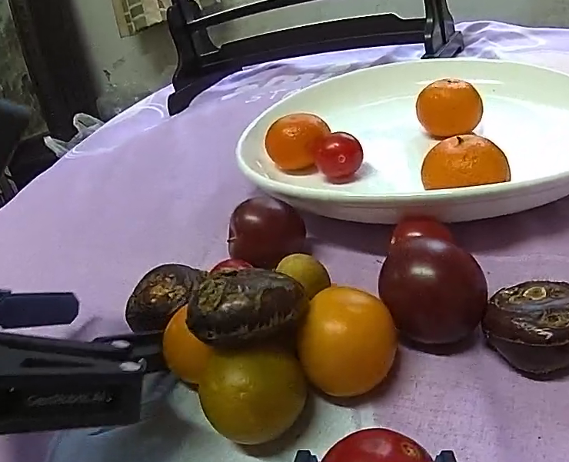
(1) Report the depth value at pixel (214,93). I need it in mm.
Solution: 631 mm
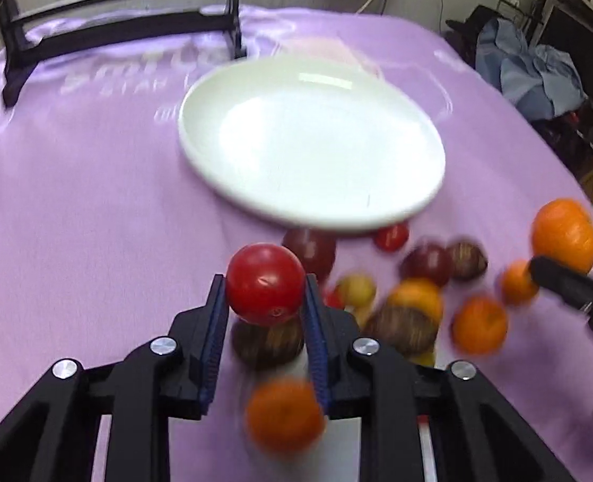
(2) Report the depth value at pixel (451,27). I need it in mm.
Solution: 993 mm
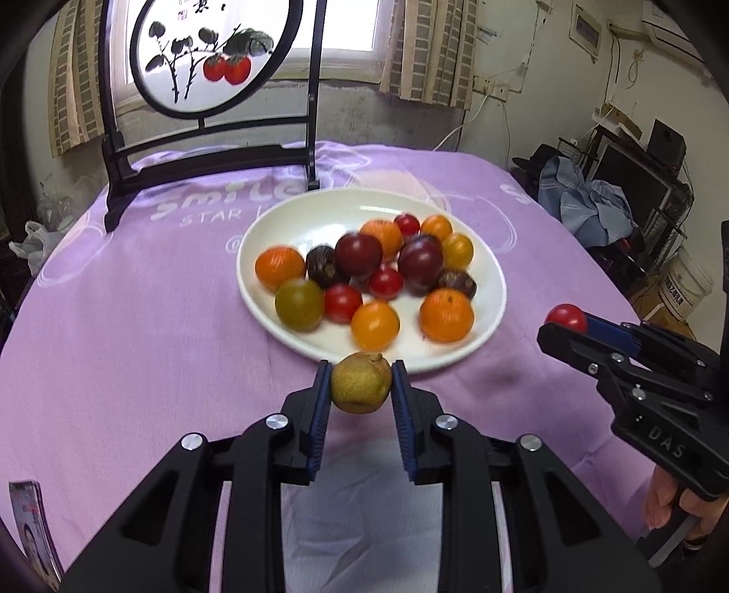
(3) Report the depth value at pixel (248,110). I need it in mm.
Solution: 778 mm
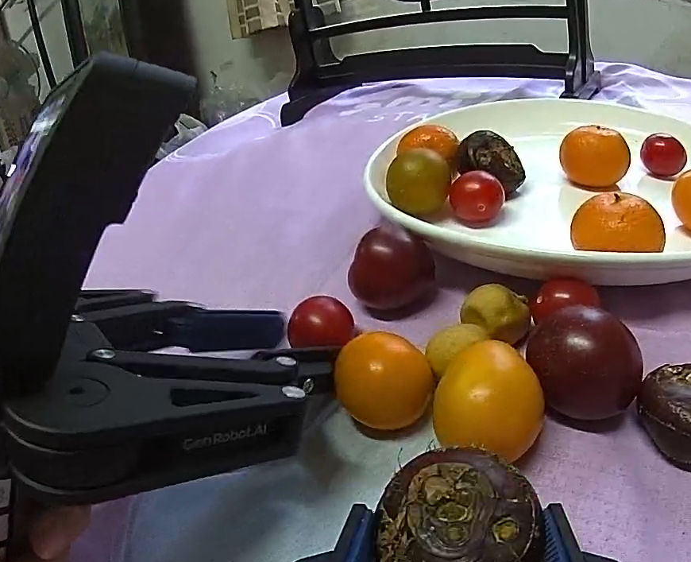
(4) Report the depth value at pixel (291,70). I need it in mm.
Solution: 1430 mm
